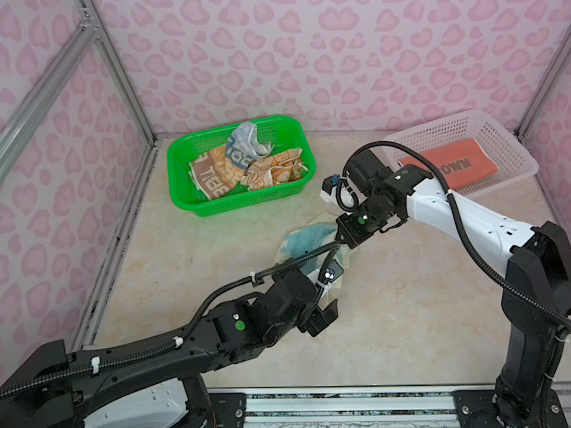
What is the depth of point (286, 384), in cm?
78.7
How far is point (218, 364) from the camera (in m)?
0.55
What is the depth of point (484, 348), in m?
0.83
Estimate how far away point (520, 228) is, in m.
0.52
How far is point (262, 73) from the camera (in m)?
1.10
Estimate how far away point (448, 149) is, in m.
1.16
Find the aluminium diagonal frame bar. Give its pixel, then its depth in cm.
(81, 45), 87.2 cm
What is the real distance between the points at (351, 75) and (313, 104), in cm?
15.0
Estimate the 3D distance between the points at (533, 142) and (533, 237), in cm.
84.0
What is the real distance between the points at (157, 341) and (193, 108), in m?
0.81
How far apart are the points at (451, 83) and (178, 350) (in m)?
0.97
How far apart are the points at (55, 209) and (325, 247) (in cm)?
65.4
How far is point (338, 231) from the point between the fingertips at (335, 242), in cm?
11.1
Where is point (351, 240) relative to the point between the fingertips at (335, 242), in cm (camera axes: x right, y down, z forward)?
2.5, -2.6, -11.4
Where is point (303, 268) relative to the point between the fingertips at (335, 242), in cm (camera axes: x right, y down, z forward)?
-6.8, 2.7, -11.9
